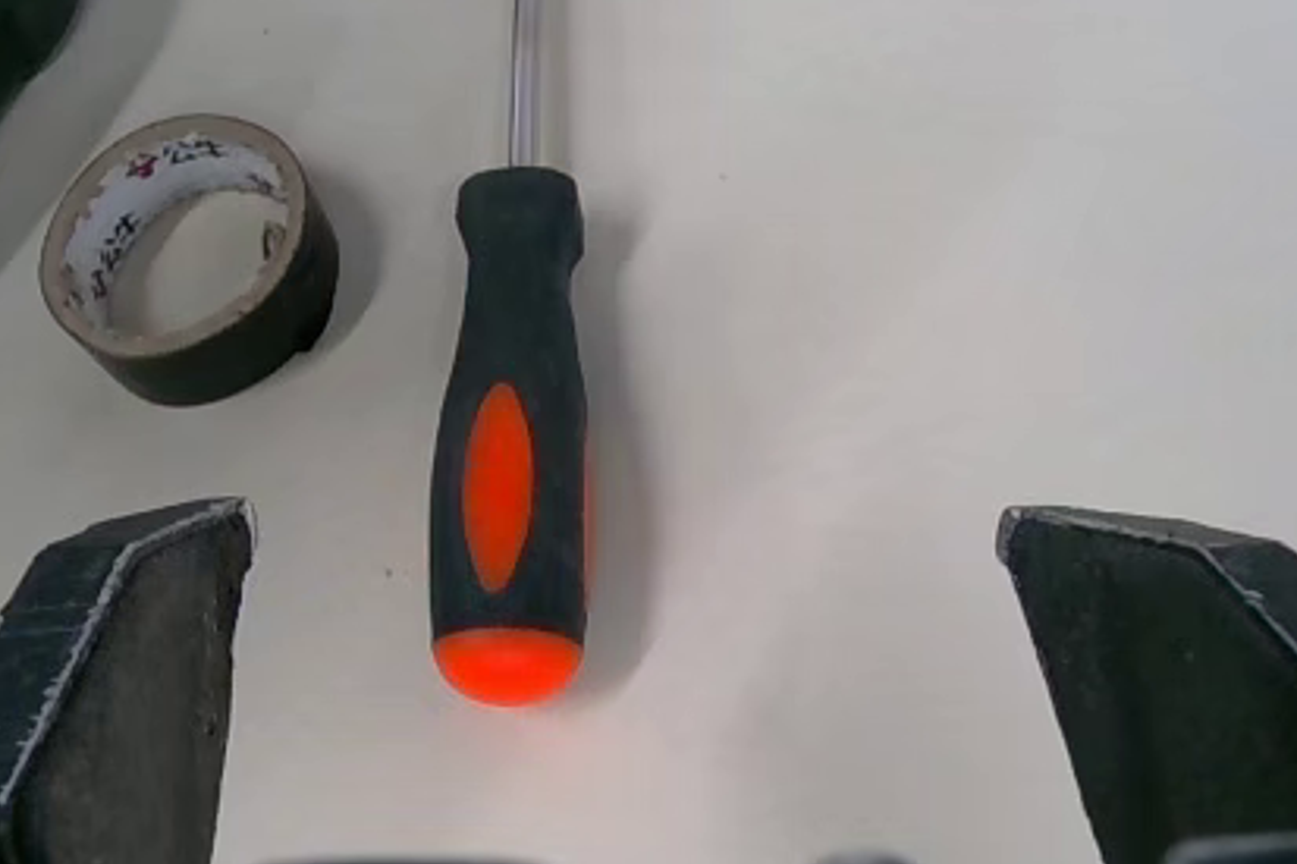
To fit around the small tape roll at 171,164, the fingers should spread 5 cm.
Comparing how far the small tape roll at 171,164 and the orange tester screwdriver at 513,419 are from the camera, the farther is the small tape roll.
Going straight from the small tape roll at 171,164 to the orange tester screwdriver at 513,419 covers 9 cm.
